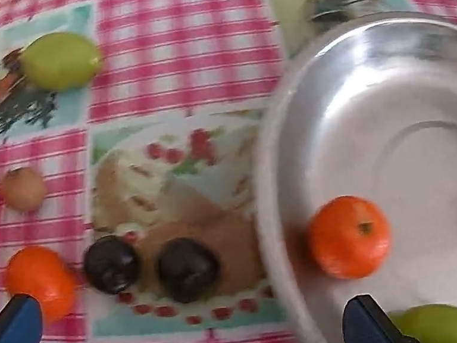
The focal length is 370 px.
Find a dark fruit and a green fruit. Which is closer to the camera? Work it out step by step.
Dark fruit: at (190, 267), depth ≈ 15.3 cm
Green fruit: at (58, 60), depth ≈ 19.9 cm
Compare the depths: 15.3 < 19.9
Closer to the camera: dark fruit
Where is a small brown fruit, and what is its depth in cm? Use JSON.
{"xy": [24, 186], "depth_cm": 18.1}
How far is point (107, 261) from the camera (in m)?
0.160
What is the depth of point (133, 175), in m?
0.197
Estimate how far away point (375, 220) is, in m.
0.142
